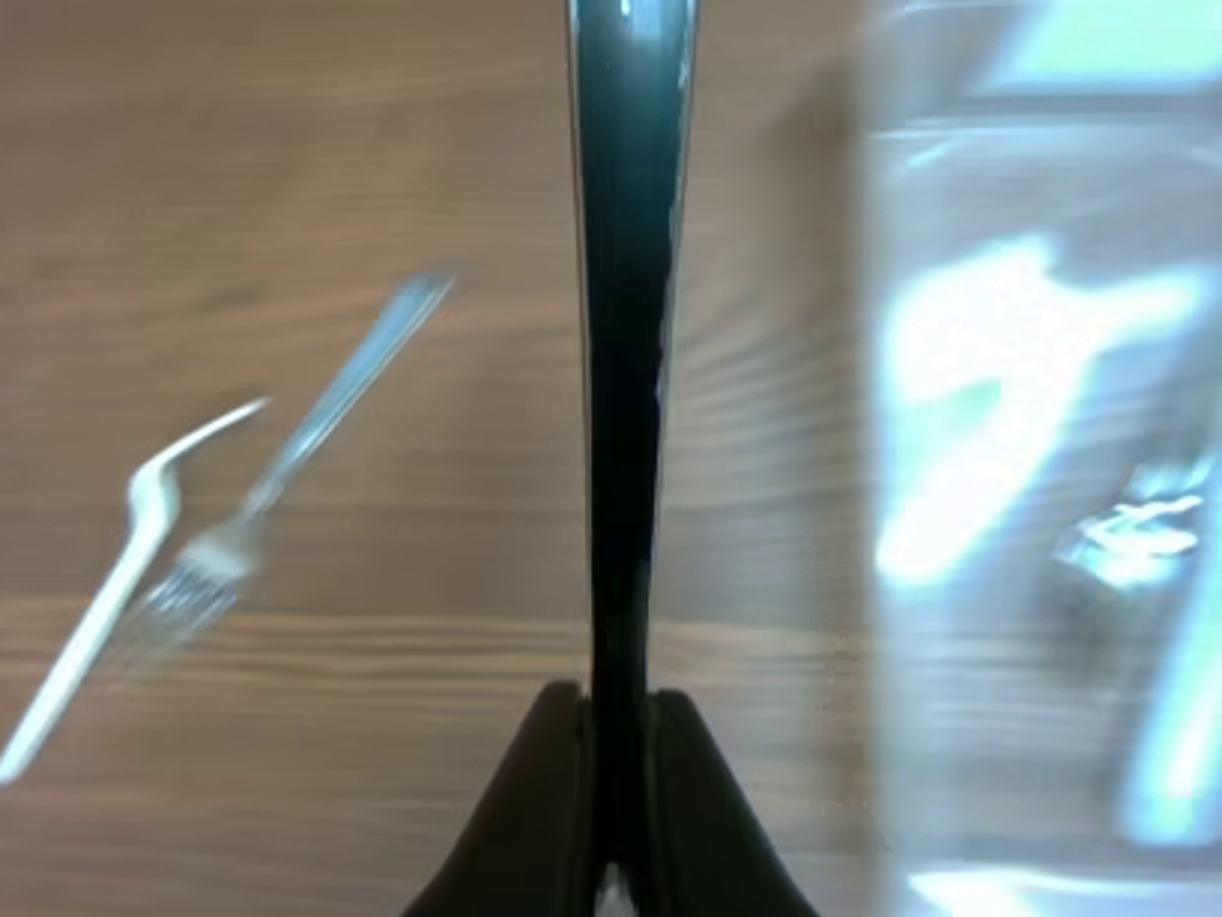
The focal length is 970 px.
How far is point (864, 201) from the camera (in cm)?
36.4
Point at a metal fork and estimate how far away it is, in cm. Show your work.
Location: (216, 563)
Edge pixels: (123, 677), (453, 283)
Apparent size = √((453 - 123)² + (677 - 283)²) = 514 px
True size ≈ 19.3 cm
Distance = focal length × true size / apparent size = 970 × 19.3 / 514 = 36.4 cm
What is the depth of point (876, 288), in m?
0.360
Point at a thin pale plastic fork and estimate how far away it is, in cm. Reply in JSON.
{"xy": [150, 485], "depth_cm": 37.0}
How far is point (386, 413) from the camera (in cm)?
36.7
